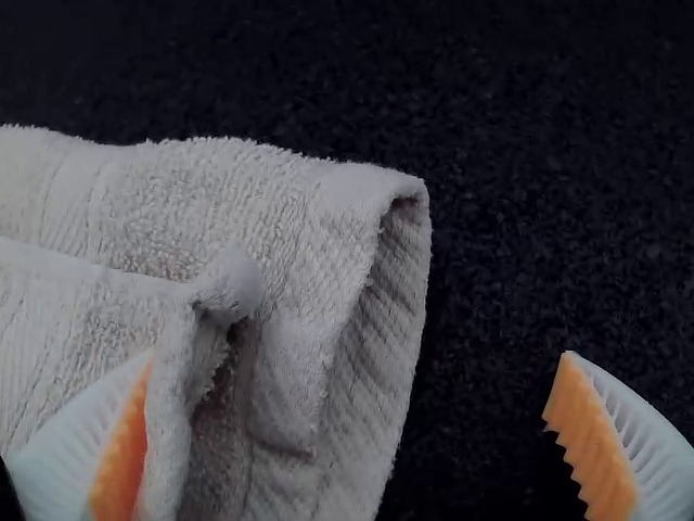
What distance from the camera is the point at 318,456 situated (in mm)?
109

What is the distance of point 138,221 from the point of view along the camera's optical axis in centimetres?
12.9

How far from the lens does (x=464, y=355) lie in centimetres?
12.0

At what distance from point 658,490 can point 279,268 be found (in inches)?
3.20

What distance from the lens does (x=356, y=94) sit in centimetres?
14.8

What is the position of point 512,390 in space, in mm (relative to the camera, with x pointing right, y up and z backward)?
(32, -24, -116)

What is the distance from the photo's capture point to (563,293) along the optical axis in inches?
4.74

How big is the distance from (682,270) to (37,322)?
156mm

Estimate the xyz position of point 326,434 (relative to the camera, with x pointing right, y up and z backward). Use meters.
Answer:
(-0.005, -0.031, -0.111)

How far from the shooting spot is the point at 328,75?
5.97 inches

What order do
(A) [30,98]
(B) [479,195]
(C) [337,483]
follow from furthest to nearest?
(A) [30,98]
(B) [479,195]
(C) [337,483]

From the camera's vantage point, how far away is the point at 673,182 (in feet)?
0.405

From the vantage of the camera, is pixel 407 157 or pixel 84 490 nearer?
pixel 84 490

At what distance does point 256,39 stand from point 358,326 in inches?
3.76

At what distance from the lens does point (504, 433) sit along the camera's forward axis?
0.113m

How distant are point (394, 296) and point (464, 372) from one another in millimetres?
21

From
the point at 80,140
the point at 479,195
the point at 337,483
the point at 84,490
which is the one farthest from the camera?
the point at 80,140

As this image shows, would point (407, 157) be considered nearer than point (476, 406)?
No

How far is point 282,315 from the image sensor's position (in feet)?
0.366

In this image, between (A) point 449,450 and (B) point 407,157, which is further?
(B) point 407,157

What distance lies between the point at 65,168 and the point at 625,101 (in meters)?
0.149

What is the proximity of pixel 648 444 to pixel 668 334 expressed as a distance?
0.033 meters

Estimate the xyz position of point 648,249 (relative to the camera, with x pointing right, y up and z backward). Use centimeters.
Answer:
(6.6, 0.5, -12.0)
